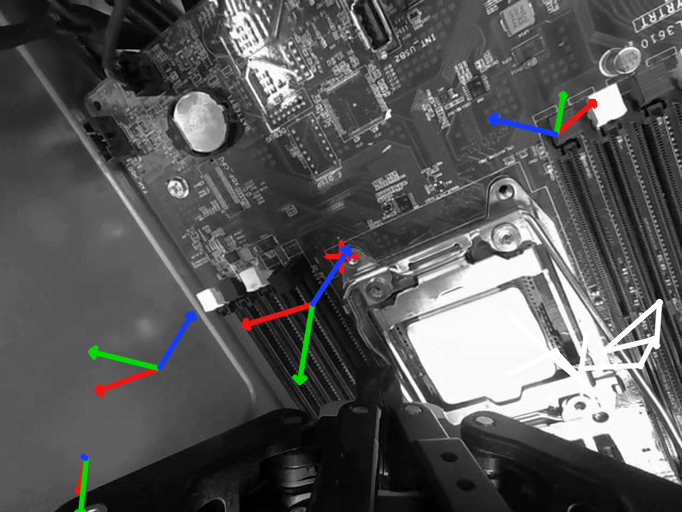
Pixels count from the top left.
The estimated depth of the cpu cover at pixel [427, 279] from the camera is 14.2 centimetres.
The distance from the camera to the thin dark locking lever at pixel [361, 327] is 15.8 centimetres.
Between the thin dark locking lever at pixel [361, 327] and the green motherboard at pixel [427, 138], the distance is 7.2 centimetres.
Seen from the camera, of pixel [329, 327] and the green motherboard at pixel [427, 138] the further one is pixel [329, 327].
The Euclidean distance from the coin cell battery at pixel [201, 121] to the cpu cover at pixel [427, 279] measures 9.2 centimetres.
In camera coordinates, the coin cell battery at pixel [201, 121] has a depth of 13.9 centimetres.
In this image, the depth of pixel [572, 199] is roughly 12.5 centimetres.
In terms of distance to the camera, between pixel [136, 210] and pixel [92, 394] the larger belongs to pixel [136, 210].
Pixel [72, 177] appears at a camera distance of 14.0 centimetres.
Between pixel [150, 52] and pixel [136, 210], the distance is 5.6 centimetres.
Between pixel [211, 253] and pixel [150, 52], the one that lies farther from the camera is pixel [211, 253].
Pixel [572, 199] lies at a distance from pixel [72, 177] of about 16.1 centimetres.
